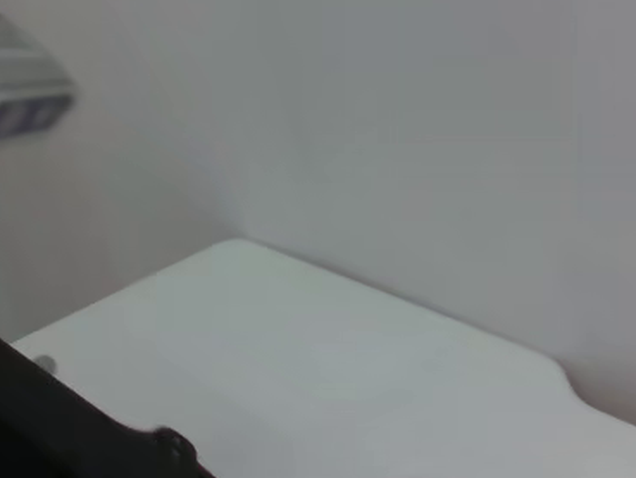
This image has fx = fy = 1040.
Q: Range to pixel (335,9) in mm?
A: Approx. 623 mm
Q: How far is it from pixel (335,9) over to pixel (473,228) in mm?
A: Approx. 155 mm
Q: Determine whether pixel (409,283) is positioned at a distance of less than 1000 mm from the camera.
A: Yes
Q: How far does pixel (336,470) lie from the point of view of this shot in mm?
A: Approx. 560 mm
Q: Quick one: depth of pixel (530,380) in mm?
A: Approx. 589 mm
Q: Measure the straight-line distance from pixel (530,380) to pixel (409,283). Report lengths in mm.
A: Approx. 133 mm
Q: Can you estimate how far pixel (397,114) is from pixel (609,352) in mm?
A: Approx. 184 mm
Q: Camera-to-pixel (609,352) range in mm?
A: Approx. 555 mm
